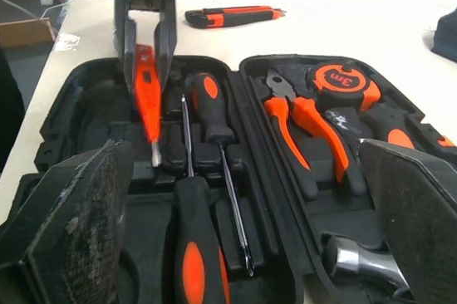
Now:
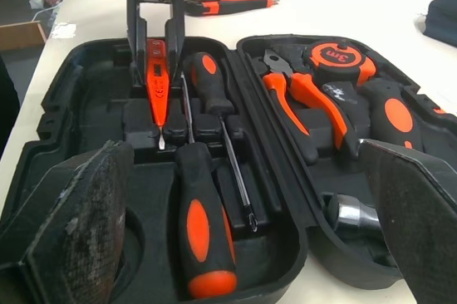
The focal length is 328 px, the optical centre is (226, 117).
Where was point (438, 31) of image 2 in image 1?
[446, 49]
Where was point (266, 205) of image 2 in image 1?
[263, 245]
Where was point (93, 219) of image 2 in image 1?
on the gripper
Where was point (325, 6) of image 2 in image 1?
[331, 18]
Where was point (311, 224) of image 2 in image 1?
[307, 271]
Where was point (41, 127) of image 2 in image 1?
[38, 158]
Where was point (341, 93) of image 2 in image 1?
[343, 121]
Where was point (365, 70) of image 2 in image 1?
[369, 95]
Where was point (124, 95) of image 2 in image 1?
[124, 117]
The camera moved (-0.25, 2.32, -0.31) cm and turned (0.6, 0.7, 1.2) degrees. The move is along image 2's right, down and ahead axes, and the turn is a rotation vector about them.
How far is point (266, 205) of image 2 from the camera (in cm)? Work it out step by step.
Match in image 1: (263, 245)
Lens distortion: small
Corrected for the turn = (263, 245) rotated by (-0.6, -0.7, -1.2) degrees = (262, 248)
Parallax in y = 248 - 205 = 43 px
Pixels from centre = 248 - 117 = 131 px
Depth = (focal length · move down - pixels from centre · move ahead) / parallax = (328 · 2.32 - 131 · (-0.31)) / 43 = (760.96 - (-40.61)) / 43 = 801.57 / 43 = 18.6 cm
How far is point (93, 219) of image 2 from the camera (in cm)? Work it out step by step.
Match in image 1: it moves with the camera, so can't triangulate
Depth by eye ≈ 6.7 cm
